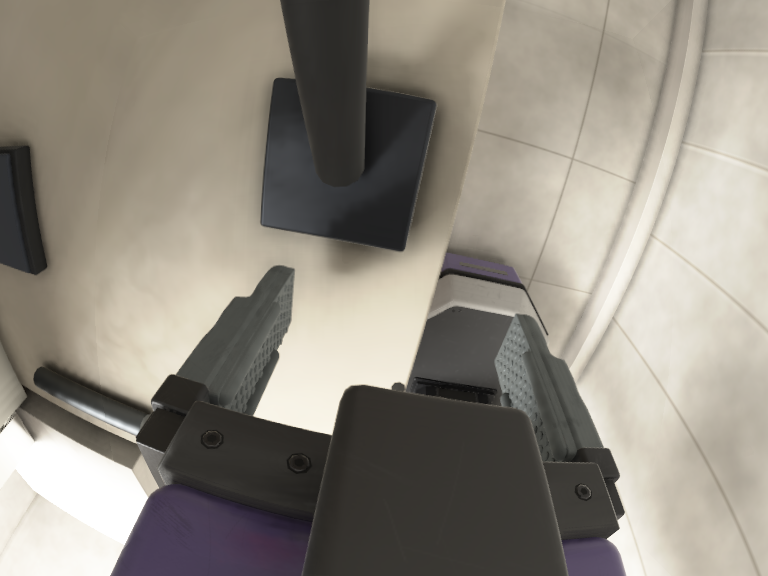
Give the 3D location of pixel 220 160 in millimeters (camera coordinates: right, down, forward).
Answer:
(-75, -58, 151)

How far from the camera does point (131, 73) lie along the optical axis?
129 mm

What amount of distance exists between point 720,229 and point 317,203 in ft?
3.167

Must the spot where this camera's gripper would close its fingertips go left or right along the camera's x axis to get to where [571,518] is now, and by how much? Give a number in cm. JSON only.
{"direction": "right", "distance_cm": 3.1}

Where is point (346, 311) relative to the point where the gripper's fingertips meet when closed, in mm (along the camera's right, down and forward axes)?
(-26, -1, 27)

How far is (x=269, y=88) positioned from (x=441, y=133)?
0.075 m

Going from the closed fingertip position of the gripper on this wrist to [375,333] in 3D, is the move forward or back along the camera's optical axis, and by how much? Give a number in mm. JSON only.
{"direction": "forward", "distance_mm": 32}

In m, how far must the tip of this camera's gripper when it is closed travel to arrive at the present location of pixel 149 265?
0.145

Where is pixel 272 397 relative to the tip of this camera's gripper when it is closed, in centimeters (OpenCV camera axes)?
(-7.8, 5.7, 6.2)

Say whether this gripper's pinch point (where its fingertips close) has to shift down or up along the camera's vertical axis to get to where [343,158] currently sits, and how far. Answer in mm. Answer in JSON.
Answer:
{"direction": "up", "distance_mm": 53}

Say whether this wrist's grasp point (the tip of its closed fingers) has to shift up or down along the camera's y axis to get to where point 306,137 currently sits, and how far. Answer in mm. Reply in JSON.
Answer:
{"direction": "up", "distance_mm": 68}

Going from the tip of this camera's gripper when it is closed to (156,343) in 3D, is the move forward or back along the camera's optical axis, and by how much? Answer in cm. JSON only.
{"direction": "forward", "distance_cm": 5.1}

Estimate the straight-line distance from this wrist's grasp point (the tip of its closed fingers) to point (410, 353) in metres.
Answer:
0.043

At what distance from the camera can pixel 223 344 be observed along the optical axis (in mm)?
99

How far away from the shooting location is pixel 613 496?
0.074 m

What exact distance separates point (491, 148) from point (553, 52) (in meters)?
0.336

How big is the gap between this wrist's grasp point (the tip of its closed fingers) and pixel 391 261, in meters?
0.028

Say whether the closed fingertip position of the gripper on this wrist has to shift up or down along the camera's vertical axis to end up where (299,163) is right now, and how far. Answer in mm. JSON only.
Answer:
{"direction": "up", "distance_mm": 59}

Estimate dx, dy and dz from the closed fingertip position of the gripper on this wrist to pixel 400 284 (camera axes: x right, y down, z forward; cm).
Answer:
(0.0, -1.5, 1.7)

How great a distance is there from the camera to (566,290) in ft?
3.650
